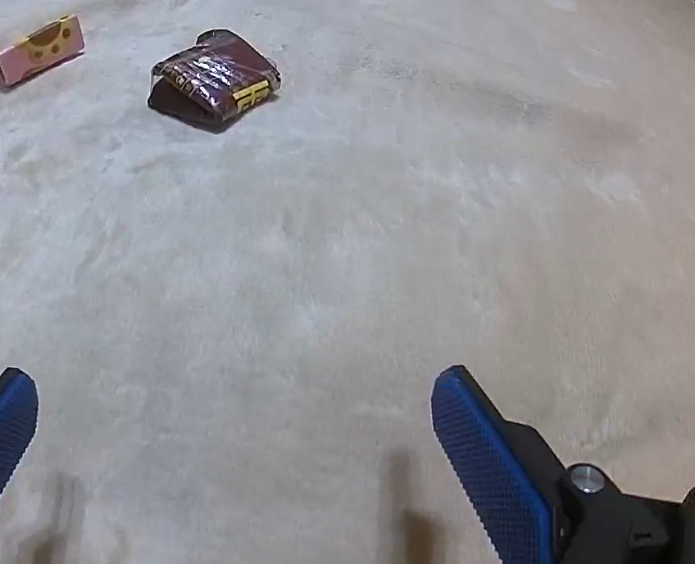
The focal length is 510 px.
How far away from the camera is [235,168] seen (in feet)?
0.69

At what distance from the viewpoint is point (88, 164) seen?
0.20 m

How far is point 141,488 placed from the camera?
0.444ft

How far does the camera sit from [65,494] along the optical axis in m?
0.13

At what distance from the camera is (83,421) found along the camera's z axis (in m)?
0.14

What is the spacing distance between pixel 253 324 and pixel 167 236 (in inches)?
1.98

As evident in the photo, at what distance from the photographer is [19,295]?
0.16m

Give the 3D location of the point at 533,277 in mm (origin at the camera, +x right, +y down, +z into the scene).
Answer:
(75, 0, 193)

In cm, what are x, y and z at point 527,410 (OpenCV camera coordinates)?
(6.3, 4.4, 16.1)

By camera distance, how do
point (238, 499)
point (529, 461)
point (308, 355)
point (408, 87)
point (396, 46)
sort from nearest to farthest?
1. point (529, 461)
2. point (238, 499)
3. point (308, 355)
4. point (408, 87)
5. point (396, 46)

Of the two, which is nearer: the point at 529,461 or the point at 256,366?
the point at 529,461

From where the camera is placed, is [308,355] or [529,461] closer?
[529,461]

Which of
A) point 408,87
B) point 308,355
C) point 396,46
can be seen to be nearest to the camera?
point 308,355

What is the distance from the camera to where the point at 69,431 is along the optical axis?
0.455ft

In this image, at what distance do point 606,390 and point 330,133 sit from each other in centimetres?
17.0

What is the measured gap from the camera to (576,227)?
0.22m

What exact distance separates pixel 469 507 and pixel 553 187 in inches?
6.29

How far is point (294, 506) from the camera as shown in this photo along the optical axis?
5.48 inches

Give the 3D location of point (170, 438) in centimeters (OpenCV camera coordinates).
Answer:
(-5.2, 4.9, 14.3)

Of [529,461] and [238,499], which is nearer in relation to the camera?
[529,461]

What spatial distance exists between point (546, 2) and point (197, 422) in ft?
1.68

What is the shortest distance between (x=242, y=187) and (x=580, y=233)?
155mm

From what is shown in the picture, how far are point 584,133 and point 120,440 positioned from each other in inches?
11.45
